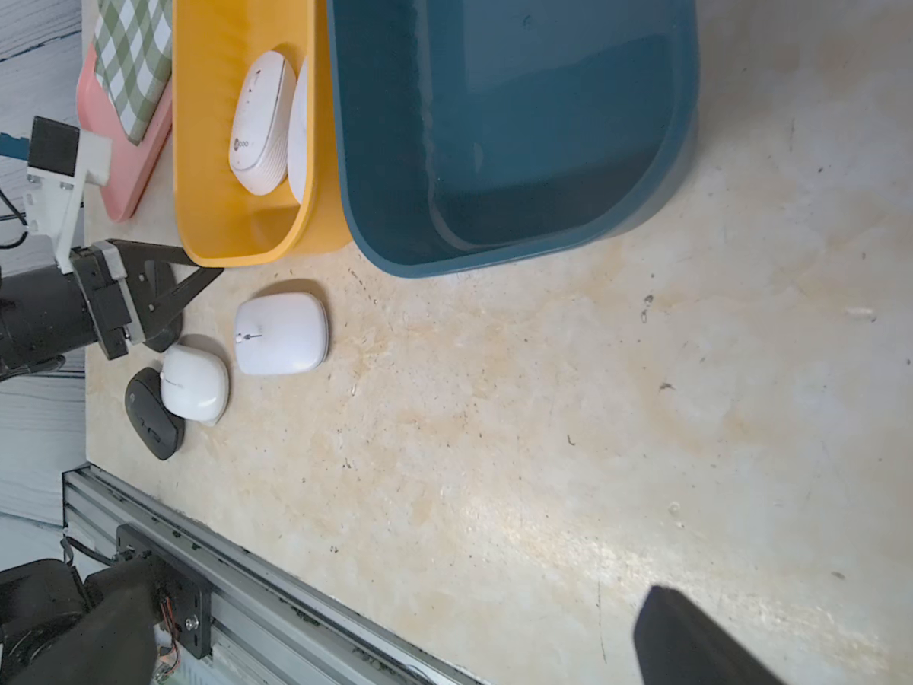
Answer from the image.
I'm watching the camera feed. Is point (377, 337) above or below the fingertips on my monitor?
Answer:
above
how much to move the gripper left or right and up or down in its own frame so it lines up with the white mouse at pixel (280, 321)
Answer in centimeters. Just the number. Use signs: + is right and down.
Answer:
-9.2, 9.3
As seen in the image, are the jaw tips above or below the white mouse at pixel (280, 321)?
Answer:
below
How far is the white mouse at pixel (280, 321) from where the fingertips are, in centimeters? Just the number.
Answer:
30.3
